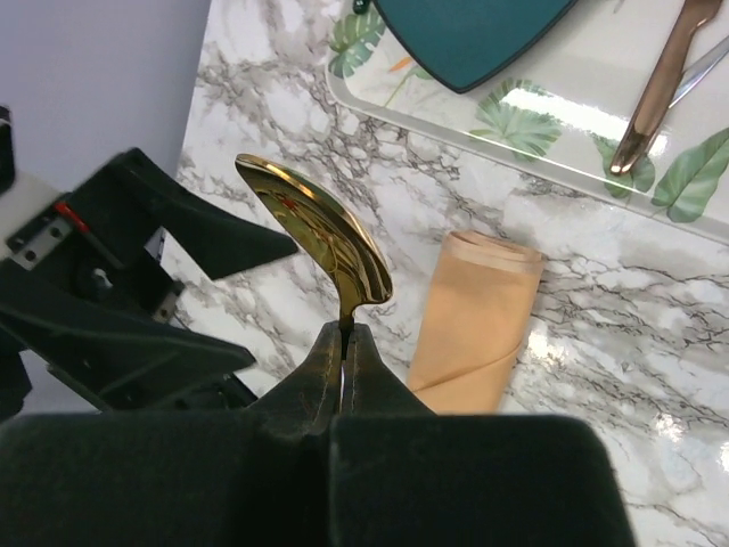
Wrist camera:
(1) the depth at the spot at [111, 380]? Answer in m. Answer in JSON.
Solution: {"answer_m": 0.23}
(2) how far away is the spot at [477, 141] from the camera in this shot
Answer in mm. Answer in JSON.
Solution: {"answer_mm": 368}
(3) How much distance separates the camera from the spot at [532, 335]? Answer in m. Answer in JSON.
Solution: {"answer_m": 0.36}
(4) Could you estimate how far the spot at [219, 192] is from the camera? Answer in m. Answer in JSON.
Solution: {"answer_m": 0.59}
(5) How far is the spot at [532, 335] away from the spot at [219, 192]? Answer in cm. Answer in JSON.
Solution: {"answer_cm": 44}
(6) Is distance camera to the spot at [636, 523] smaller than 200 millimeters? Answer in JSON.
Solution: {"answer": false}
